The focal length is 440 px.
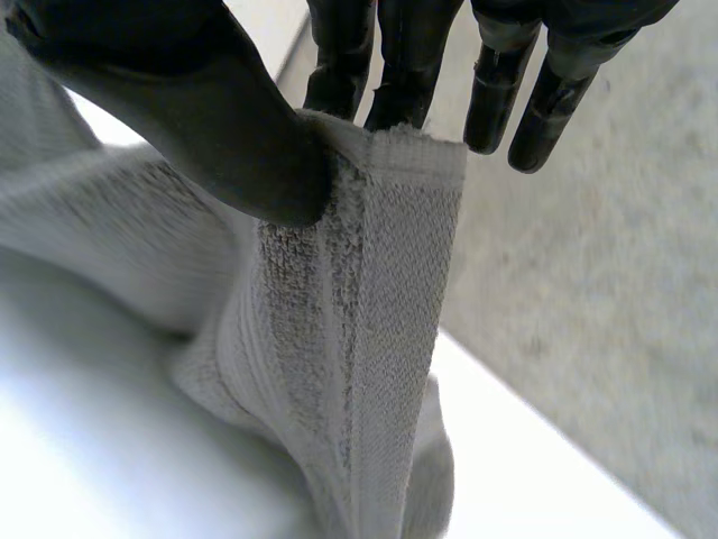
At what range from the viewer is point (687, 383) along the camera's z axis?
0.525 meters

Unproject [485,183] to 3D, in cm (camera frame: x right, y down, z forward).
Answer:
(20.5, -13.0, 69.7)

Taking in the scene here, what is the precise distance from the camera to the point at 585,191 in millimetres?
610

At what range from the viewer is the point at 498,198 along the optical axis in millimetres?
682

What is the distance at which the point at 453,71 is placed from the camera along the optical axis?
745 millimetres

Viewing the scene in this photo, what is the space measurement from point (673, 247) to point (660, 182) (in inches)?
3.35

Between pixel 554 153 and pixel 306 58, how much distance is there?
0.588 meters

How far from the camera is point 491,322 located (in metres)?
0.672

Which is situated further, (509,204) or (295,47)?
(295,47)

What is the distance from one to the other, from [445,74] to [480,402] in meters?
0.536

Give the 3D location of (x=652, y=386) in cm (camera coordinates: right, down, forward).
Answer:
(37.0, 15.1, 54.5)

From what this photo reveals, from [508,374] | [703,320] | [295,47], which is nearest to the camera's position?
[703,320]

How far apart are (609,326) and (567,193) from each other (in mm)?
190

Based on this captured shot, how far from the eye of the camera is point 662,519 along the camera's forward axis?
0.526 metres

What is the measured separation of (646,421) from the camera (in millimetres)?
545

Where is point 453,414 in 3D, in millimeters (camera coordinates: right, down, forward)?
(114, 172, 510)

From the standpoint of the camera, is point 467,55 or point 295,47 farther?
point 295,47

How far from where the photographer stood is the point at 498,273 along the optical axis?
0.672 metres

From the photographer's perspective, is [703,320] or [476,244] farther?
[476,244]

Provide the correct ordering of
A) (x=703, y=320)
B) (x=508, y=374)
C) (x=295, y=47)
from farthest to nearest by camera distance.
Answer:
1. (x=295, y=47)
2. (x=508, y=374)
3. (x=703, y=320)

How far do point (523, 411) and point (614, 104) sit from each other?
0.436m

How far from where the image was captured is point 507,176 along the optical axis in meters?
0.677

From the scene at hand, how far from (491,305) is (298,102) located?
23.94 inches
